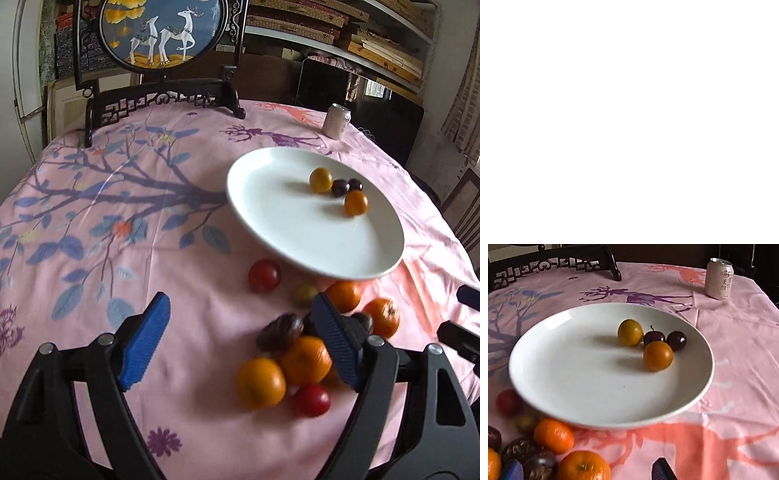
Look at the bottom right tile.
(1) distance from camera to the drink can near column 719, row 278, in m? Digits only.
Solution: 0.504
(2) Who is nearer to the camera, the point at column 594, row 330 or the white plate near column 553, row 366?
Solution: white plate near column 553, row 366
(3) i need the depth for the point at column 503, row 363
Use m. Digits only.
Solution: 0.319
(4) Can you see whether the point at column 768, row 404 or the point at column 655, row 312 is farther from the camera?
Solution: point at column 655, row 312
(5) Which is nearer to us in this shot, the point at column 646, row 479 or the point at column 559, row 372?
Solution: point at column 646, row 479
